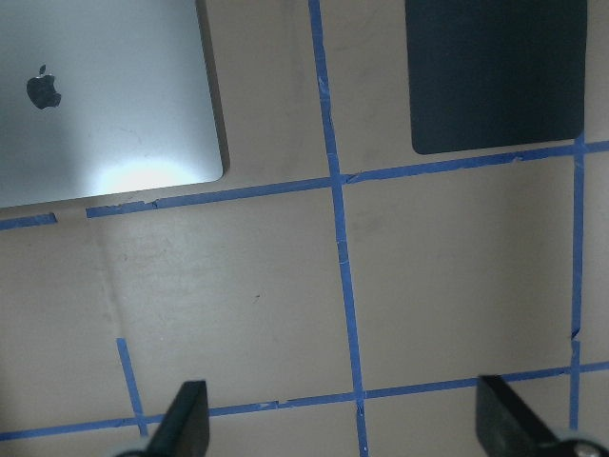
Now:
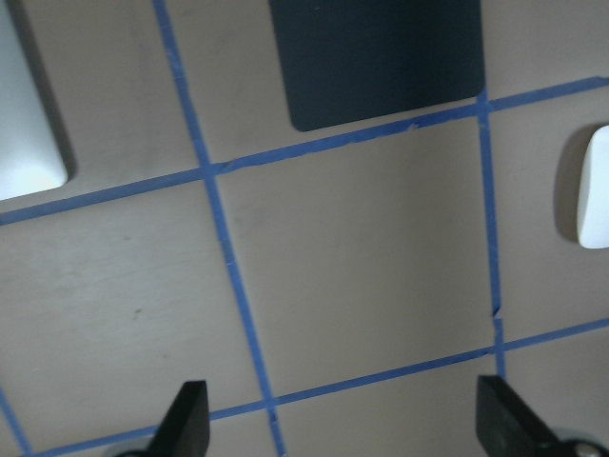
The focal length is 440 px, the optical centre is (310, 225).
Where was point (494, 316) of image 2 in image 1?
[572, 338]
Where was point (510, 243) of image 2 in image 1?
[594, 271]
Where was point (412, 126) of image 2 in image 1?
[516, 158]
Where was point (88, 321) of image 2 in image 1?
[214, 300]
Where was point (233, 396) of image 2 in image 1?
[326, 385]
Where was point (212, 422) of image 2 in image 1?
[304, 407]
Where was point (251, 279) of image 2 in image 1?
[358, 278]
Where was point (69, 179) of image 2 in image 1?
[223, 176]
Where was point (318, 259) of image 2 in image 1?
[419, 267]
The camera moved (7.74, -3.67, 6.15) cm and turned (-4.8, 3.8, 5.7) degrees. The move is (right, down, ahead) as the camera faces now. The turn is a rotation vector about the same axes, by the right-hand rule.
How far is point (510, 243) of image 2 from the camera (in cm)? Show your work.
In image 1: (594, 271)
Lens distortion: small
Without the rotation = (594, 271) rotated by (4.8, -3.8, -5.7) degrees = (555, 207)
Shift in x = 555 - 510 = 45 px
Pixels from centre = 555 - 310 = 245 px
Depth = (focal length · move right - pixels from centre · move ahead) / shift = (440 · 7.74 - 245 · 6.15) / 45 = (3405.6 - 1506.75) / 45 = 1898.85 / 45 = 42.2 cm
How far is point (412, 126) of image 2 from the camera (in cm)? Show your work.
In image 1: (516, 158)
Lens distortion: small
Without the rotation = (516, 158) rotated by (4.8, -3.8, -5.7) degrees = (475, 104)
Shift in x = 475 - 412 = 63 px
Pixels from centre = 475 - 310 = 165 px
Depth = (focal length · move right - pixels from centre · move ahead) / shift = (440 · 7.74 - 165 · 6.15) / 63 = (3405.6 - 1014.75) / 63 = 2390.85 / 63 = 37.9 cm
